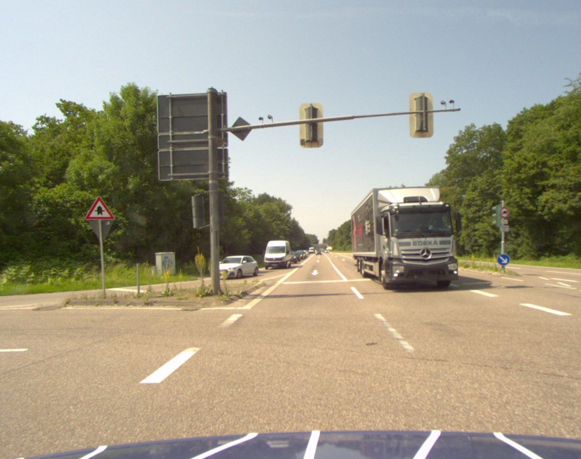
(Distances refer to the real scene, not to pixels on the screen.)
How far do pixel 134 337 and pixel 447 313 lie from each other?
692 cm

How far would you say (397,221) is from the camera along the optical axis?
13.8 metres

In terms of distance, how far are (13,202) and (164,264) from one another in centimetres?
851

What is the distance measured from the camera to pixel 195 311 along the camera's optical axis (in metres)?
10.2

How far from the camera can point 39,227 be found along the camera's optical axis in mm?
25045

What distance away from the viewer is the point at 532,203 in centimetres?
3515

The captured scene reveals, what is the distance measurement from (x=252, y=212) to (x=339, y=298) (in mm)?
61129

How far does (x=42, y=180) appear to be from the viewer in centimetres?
2709

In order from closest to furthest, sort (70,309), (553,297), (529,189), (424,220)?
1. (553,297)
2. (70,309)
3. (424,220)
4. (529,189)

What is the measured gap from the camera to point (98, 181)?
26.8 m

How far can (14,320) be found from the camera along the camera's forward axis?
9647 millimetres

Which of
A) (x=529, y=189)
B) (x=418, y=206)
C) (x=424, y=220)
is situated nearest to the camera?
(x=418, y=206)

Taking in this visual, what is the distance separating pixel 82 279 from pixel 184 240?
24223mm

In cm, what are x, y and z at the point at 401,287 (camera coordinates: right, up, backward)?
(443, -230, -1350)

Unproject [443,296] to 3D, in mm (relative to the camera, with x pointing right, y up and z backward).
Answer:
(4887, -2132, -10762)

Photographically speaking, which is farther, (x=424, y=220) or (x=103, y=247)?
(x=103, y=247)

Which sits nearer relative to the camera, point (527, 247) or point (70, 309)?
point (70, 309)

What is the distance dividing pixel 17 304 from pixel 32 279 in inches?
250

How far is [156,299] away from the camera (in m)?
11.7

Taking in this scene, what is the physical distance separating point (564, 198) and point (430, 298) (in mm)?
28465

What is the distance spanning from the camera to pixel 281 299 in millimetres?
12243

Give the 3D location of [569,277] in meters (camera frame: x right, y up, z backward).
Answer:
(13.71, -2.34, -16.28)

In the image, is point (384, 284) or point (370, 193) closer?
point (384, 284)
